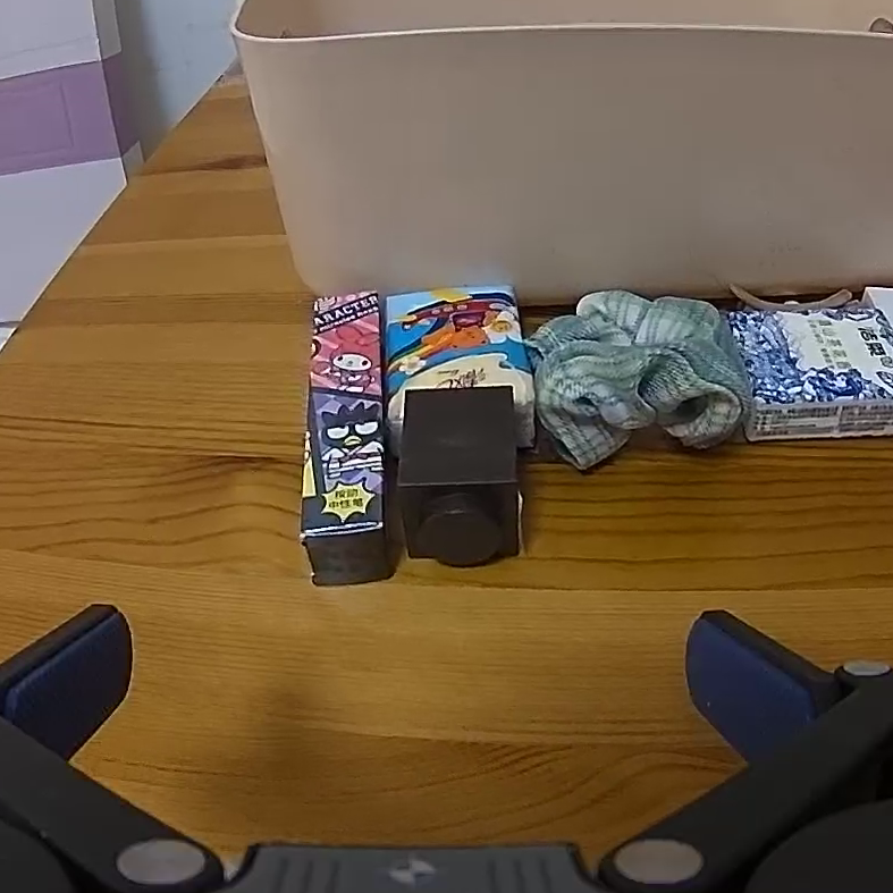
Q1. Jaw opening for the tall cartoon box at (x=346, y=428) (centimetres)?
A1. 2.4 cm

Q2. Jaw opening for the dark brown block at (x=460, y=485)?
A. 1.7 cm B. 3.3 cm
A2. B. 3.3 cm

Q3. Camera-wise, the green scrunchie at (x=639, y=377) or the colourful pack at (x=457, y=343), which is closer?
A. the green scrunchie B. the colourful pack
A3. A. the green scrunchie

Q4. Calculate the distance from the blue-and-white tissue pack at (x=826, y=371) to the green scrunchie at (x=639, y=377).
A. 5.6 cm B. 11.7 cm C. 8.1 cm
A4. C. 8.1 cm

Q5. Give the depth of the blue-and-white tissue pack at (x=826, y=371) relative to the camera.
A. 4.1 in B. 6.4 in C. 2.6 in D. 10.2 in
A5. D. 10.2 in

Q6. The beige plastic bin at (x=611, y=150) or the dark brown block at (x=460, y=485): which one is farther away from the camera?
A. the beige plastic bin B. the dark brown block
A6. A. the beige plastic bin

